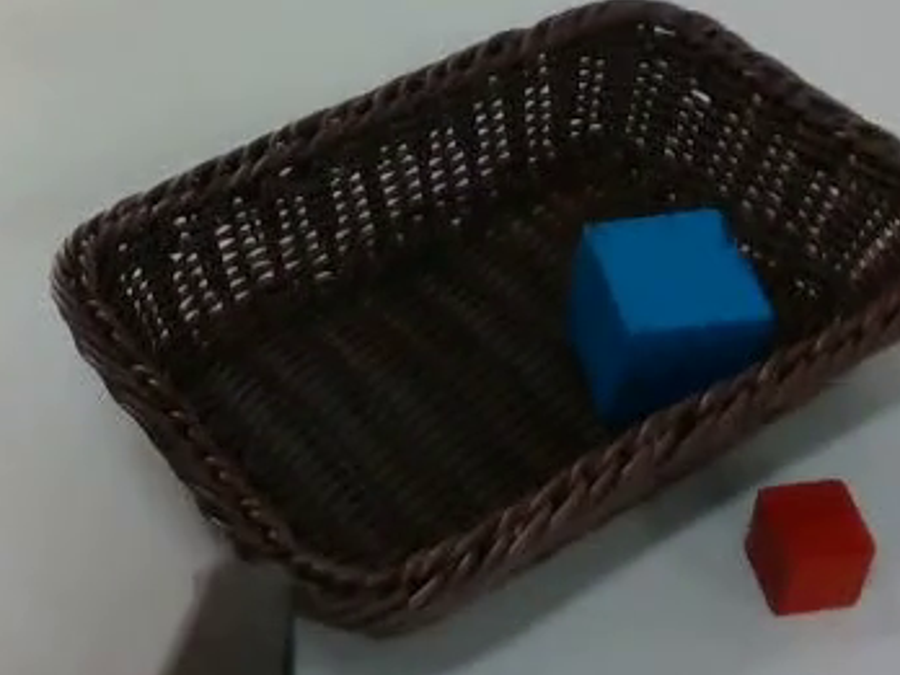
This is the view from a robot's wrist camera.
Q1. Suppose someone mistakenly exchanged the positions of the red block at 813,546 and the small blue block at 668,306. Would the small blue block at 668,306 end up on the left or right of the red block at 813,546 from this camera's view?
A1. Right

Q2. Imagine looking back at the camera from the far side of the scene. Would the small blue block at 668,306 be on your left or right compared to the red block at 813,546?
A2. Right

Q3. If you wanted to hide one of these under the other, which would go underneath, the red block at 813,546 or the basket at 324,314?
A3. The red block

